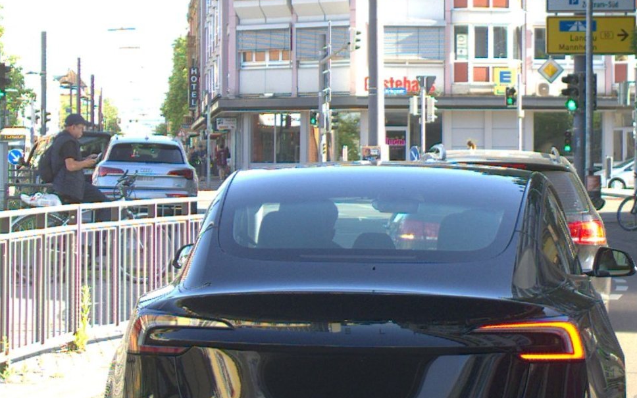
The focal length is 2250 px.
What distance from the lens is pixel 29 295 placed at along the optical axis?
13157mm

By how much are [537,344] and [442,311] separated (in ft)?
1.09

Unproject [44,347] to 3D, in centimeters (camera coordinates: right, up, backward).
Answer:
(-163, -88, -1342)

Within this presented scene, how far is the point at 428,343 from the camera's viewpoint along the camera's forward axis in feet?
23.7

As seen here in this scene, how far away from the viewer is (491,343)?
23.8 ft

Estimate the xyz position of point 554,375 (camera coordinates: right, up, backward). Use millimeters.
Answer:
(768, -573, -7374)

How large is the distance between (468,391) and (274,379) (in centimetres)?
62

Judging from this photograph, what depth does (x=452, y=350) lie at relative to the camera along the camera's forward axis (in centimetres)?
727

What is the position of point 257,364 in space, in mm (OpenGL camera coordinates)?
(-196, -529, -7279)

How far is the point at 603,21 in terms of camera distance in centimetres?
4906

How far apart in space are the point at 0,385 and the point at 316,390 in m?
5.72

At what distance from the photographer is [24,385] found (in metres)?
12.7

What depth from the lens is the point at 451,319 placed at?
7.24 m

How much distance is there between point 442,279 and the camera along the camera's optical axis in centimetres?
737

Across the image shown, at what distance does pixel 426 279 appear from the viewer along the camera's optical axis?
7377 mm

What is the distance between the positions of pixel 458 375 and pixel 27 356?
6.10 m
